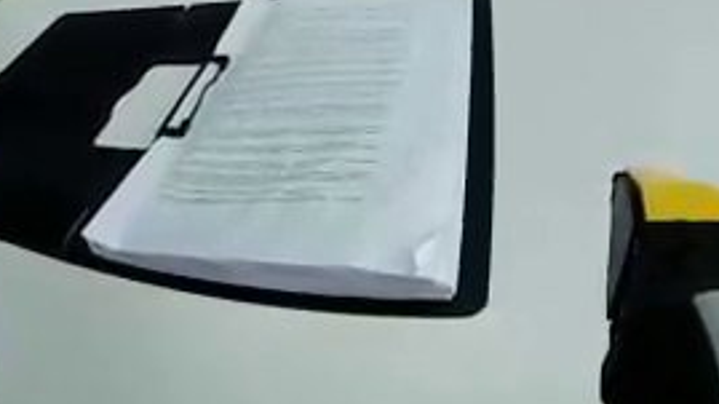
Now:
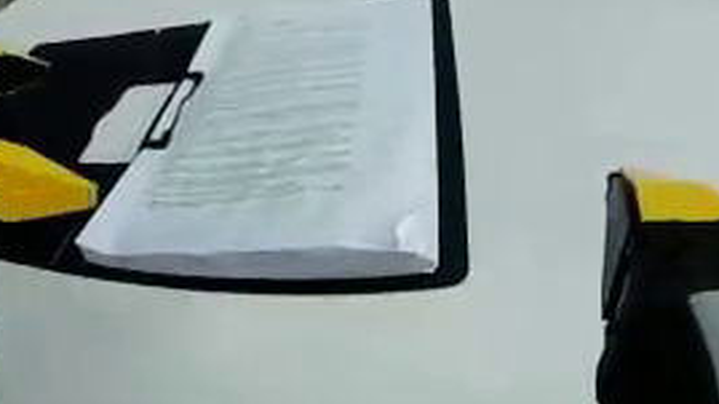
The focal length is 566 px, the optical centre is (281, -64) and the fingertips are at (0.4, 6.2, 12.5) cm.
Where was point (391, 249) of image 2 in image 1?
[408, 274]
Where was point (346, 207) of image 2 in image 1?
[366, 221]
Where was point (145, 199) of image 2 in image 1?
[159, 192]
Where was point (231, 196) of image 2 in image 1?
[248, 197]
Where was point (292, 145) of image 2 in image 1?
[315, 147]
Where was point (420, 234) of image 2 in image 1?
[440, 259]
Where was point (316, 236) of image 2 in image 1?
[332, 252]
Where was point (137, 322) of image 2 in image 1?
[144, 323]
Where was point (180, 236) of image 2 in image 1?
[192, 237]
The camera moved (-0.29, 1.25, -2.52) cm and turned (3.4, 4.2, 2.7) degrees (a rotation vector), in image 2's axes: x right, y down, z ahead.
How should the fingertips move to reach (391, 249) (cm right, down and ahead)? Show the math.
Same point in image 1: (408, 274)
Lens distortion: too large to triangulate
Depth by eye ≈ 24.4 cm
Right of the camera ≈ 5.4 cm
Down from the camera ≈ 15.4 cm
From the fingertips = (right, down, depth) − fingertips = (5.4, 15.4, 24.4) − (0.4, 6.2, 12.5) = (5.0, 9.2, 11.9) cm
Between the fingers? no
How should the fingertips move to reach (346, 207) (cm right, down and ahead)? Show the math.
Same point in image 1: (366, 221)
Lens distortion: too large to triangulate
Depth by eye ≈ 28.1 cm
Right of the camera ≈ 3.5 cm
Down from the camera ≈ 14.7 cm
From the fingertips = (right, down, depth) − fingertips = (3.5, 14.7, 28.1) − (0.4, 6.2, 12.5) = (3.1, 8.5, 15.6) cm
Between the fingers? no
